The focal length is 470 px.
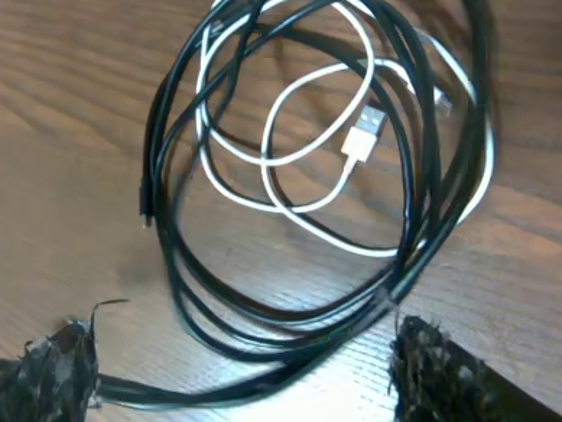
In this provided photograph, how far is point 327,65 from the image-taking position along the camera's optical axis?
0.813 ft

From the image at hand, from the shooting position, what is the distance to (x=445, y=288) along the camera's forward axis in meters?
0.226

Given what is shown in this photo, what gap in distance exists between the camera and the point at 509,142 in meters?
0.217

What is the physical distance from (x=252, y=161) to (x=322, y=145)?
1.59 inches

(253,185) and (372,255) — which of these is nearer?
(372,255)

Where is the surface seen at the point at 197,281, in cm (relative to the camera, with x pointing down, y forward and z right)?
(4.1, 27.5, -5.0)

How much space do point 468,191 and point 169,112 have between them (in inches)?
6.84

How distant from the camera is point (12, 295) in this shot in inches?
13.16

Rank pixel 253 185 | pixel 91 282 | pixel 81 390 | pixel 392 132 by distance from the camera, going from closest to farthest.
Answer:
pixel 81 390, pixel 392 132, pixel 253 185, pixel 91 282

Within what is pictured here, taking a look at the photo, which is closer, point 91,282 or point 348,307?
point 348,307

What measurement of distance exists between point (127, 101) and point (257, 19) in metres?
0.101

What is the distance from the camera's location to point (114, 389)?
0.297m

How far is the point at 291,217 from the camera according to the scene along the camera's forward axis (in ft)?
0.833

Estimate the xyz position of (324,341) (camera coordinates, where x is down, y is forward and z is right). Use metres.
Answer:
(0.067, 0.246, 0.022)

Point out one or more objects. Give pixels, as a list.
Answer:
- white cable [279,203]

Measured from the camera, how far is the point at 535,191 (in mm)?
213

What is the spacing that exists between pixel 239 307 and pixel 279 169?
0.264 ft

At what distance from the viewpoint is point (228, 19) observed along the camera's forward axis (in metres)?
0.267
